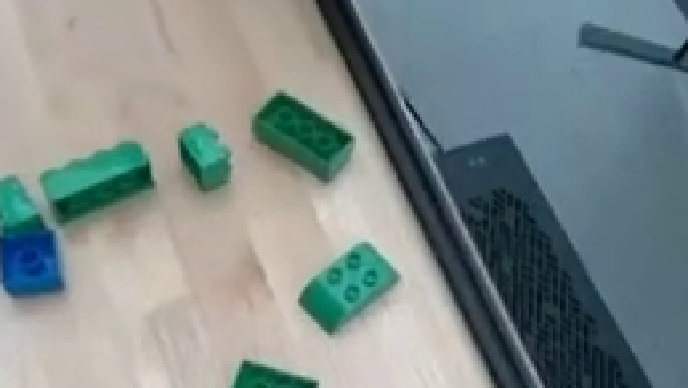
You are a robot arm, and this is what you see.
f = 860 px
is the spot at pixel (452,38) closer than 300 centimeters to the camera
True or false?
True
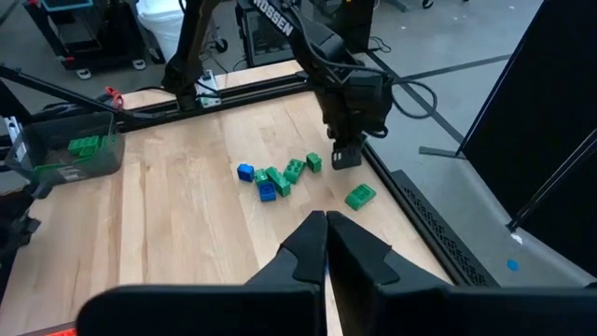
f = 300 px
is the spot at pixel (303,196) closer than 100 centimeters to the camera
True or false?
True
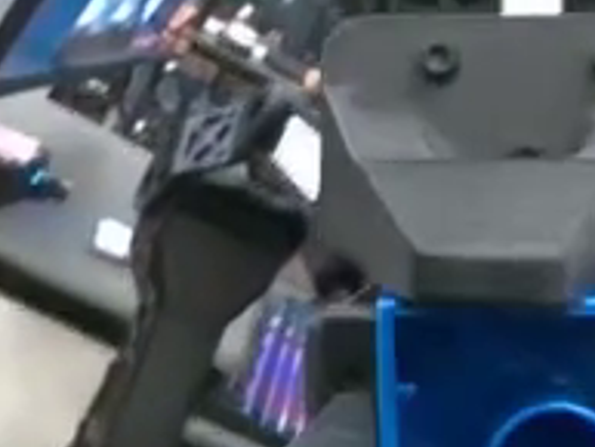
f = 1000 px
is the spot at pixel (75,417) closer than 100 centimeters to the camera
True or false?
False
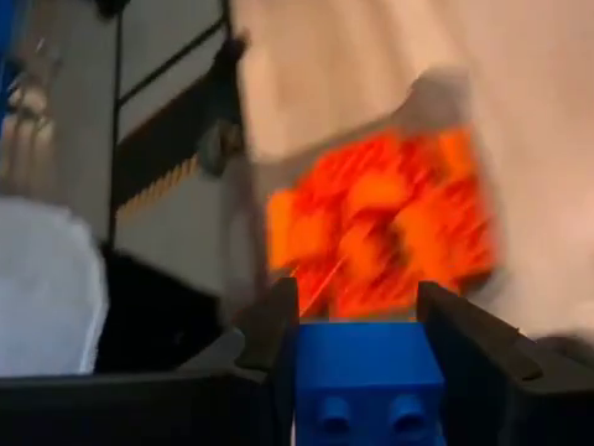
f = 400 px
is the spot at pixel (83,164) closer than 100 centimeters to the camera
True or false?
False
